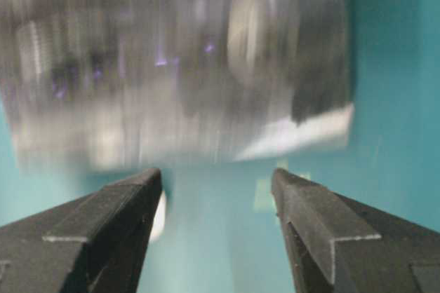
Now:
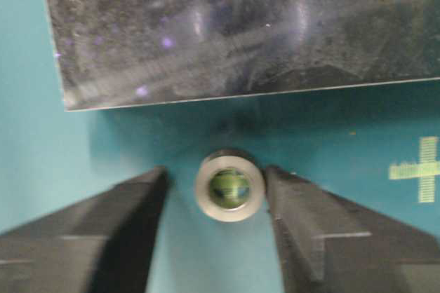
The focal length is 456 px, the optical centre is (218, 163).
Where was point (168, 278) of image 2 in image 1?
hidden
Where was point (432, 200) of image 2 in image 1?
hidden
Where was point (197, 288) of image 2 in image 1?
hidden
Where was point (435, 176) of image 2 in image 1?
hidden
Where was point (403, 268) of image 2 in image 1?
on the gripper
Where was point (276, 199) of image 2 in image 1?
on the gripper
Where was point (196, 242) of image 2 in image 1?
hidden
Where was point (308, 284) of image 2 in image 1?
on the gripper
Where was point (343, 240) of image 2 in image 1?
on the gripper
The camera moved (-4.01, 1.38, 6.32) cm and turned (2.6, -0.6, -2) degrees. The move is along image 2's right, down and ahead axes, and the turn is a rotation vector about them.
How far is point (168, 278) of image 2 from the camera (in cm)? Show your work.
In image 1: hidden, so can't triangulate
Estimated depth ≈ 18.4 cm
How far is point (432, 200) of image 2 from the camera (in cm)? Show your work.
In image 1: hidden, so can't triangulate
Estimated depth ≈ 16.8 cm
